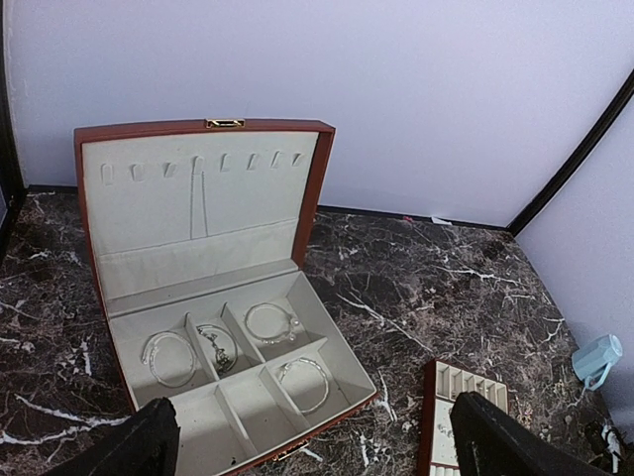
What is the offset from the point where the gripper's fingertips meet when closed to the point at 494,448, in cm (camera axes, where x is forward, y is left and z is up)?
(-2.4, -4.7, -0.1)

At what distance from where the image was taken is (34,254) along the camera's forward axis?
0.331 metres

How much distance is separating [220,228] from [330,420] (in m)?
0.213

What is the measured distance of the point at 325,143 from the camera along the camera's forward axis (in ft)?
1.071

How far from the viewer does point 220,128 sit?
25.6cm

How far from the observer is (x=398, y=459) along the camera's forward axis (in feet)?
1.102

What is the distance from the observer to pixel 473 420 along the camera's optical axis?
8.1 cm

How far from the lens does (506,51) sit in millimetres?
450

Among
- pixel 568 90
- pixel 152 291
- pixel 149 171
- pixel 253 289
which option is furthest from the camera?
pixel 568 90

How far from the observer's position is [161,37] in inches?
13.01

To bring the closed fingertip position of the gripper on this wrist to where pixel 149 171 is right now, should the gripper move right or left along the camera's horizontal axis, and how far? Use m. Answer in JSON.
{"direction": "left", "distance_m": 0.129}

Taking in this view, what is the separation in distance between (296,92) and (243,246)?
236 millimetres

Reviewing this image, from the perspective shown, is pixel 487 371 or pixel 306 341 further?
pixel 487 371

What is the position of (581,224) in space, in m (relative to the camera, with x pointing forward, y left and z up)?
(0.712, -0.739, 0.040)

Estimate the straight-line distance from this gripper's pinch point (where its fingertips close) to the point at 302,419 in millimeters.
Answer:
242

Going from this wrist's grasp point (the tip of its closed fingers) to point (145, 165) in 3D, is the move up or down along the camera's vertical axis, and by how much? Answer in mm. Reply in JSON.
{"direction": "up", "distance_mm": 112}

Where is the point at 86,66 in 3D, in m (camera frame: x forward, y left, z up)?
(0.321, 0.275, 0.214)

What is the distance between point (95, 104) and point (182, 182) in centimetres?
23.7

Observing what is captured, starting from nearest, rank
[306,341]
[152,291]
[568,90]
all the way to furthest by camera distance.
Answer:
[152,291] → [306,341] → [568,90]

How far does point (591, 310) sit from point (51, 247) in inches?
44.61

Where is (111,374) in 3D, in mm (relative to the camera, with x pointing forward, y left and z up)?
(291, 203, -139)

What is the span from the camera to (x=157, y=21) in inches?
12.35

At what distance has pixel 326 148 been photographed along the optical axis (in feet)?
1.076

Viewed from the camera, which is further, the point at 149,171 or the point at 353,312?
the point at 353,312

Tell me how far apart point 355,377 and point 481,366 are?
0.275 metres

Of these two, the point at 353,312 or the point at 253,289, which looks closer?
the point at 253,289

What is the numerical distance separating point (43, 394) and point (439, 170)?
0.722 m
